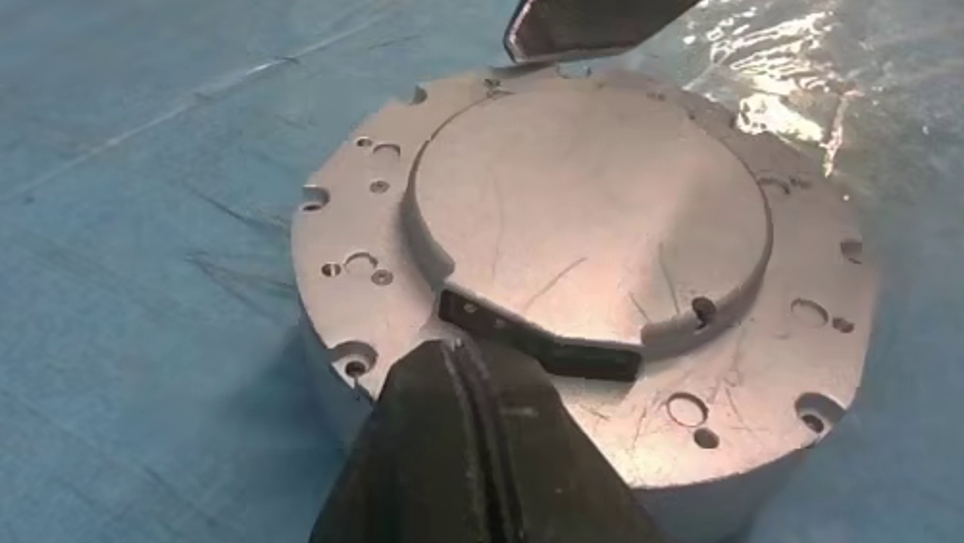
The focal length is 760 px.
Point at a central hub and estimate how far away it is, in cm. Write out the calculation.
Pixel: (582, 212)
Edge pixels: (413, 178), (769, 250)
Size in the image = sqrt((769 - 413)**2 + (250 - 178)**2) = 363 px
Actual size ~ 5.8 cm
Distance from the camera = focal length * actual size / size in the image = 760 * 5.8 / 363 = 12.1 cm
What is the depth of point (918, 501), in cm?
13.2
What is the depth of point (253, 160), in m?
0.210
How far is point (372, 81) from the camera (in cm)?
25.0
